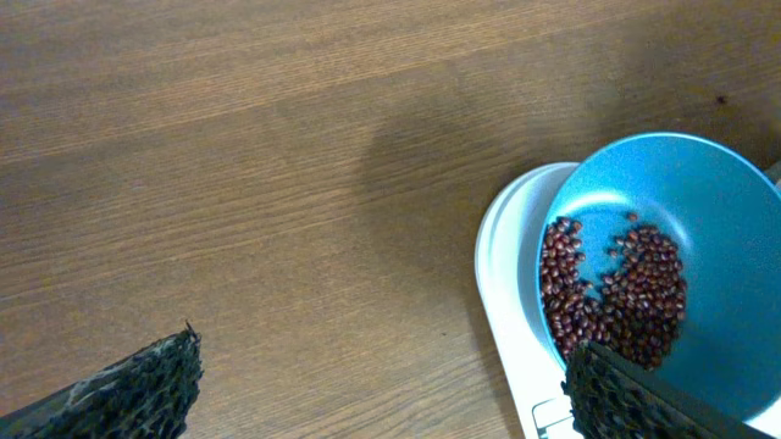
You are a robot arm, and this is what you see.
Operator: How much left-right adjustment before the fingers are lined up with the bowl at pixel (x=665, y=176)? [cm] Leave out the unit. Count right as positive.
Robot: 18.1
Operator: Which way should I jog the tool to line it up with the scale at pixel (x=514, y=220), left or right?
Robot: right
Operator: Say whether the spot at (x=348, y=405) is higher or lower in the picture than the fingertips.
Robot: lower
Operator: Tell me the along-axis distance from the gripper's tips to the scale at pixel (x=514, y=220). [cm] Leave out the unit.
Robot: 18.3
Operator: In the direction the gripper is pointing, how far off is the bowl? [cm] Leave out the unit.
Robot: 17.5
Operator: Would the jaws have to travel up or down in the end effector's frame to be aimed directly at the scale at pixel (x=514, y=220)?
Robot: down
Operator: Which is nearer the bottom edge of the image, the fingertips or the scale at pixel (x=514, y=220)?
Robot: the fingertips
